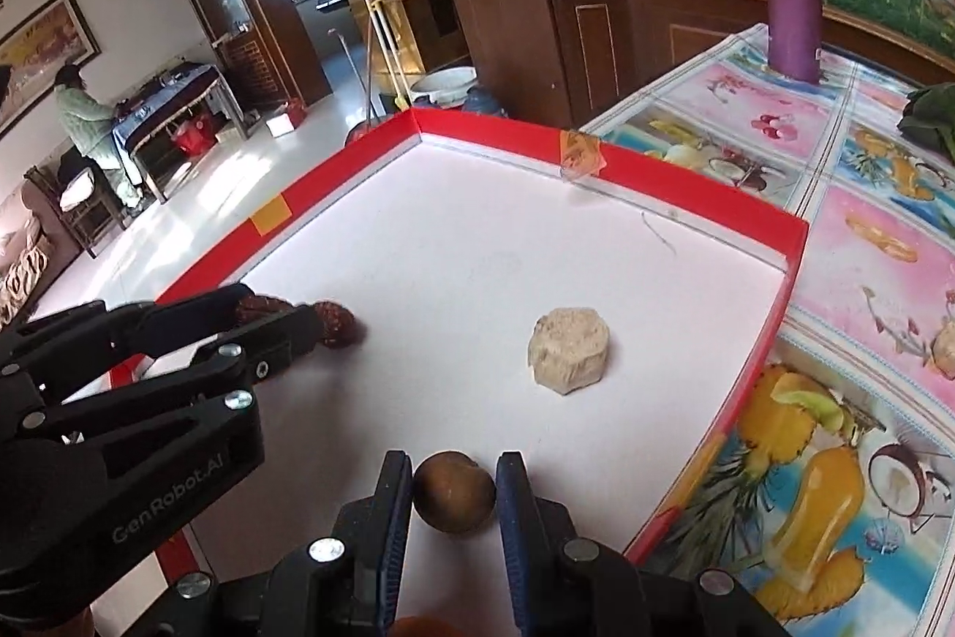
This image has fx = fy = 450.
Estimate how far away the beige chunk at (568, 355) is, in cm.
15.2
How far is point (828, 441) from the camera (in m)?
0.121
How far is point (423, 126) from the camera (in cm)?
28.5
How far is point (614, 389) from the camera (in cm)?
14.9
